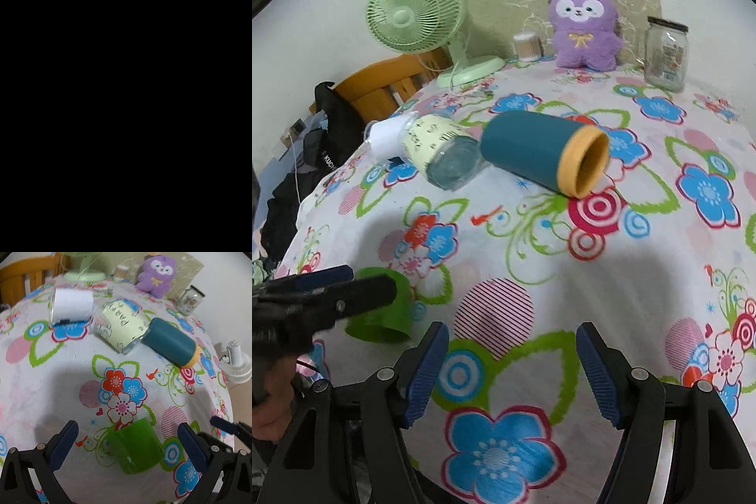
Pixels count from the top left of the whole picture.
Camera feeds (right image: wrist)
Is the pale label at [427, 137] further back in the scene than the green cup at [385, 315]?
yes

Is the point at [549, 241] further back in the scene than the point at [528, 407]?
yes

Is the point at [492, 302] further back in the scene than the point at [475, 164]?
no

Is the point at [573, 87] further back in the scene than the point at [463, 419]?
yes

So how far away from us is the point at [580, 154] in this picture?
15 centimeters

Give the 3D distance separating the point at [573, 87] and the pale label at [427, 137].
27 centimeters

